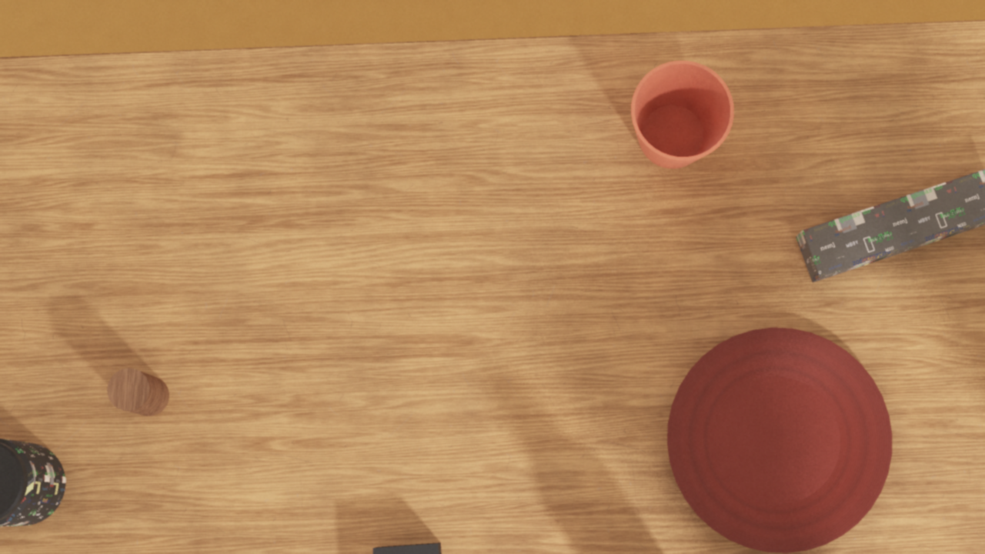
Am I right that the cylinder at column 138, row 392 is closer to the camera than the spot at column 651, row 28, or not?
yep
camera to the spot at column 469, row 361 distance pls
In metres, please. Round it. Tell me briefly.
Maybe 1.5 metres.
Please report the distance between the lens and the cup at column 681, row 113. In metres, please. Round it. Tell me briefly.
Looks like 1.5 metres.
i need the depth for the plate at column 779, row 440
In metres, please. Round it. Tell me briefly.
About 1.5 metres.
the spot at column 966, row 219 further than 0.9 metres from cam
yep
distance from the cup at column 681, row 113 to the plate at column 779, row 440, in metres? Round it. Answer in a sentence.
It's about 0.3 metres.
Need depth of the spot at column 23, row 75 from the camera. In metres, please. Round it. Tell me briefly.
Maybe 1.5 metres.
